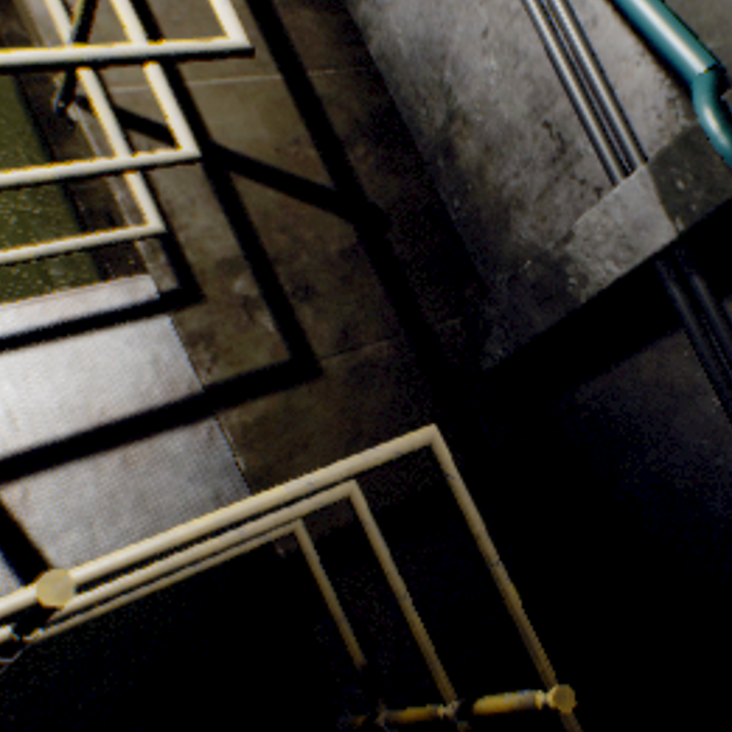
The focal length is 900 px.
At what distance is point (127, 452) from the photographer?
3166 millimetres

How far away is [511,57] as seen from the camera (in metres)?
3.53

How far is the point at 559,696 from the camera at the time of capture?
203 cm

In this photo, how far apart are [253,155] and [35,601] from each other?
8.05 ft

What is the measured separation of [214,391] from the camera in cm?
335

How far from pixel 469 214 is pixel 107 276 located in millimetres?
1606

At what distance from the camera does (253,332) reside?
351 centimetres

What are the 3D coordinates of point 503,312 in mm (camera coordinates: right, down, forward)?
(584, -213, 3661)

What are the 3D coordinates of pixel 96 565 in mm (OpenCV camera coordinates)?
(-492, 381, 1781)

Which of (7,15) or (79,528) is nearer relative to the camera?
(79,528)

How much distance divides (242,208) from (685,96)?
1.74m

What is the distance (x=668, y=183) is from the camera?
278cm

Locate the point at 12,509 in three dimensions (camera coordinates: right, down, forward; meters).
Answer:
(-1.06, 0.45, 2.96)

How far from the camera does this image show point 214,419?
3.33 metres

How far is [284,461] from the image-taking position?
3.36 metres

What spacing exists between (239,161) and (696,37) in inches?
72.9

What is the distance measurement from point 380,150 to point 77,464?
191cm

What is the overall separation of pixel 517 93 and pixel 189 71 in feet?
4.35

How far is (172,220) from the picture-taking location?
140 inches
